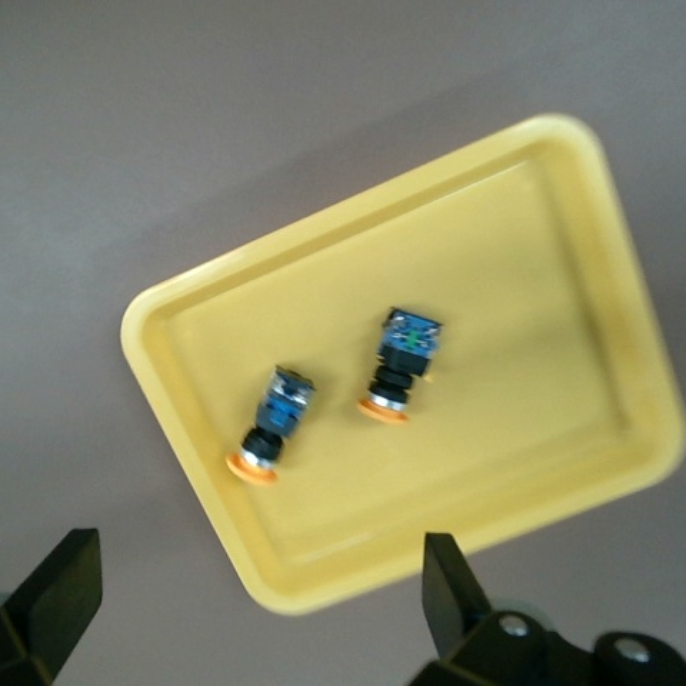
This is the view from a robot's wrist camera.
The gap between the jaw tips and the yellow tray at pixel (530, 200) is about 310 mm.
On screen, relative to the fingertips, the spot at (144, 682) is lower.
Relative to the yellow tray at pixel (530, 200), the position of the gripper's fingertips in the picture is lower.
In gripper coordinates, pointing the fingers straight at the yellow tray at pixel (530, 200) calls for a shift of 166 mm right and 133 mm up.
